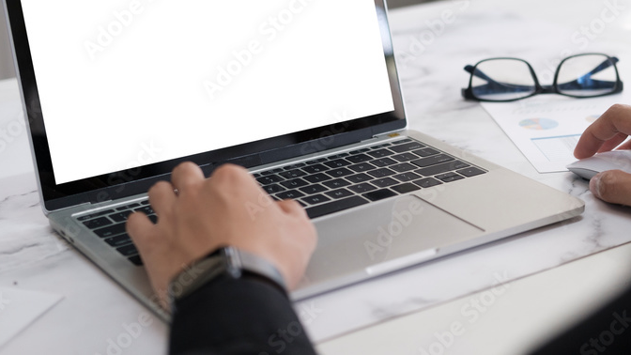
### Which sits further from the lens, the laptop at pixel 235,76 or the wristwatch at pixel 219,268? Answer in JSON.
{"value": "laptop"}

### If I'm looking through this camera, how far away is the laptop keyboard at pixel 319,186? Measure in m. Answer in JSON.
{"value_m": 0.932}

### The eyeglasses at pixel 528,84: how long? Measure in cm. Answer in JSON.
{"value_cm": 13.4}

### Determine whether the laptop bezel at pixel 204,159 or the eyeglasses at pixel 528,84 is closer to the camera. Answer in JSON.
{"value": "laptop bezel"}

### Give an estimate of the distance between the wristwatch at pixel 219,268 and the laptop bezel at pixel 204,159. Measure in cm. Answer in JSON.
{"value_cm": 19.4}

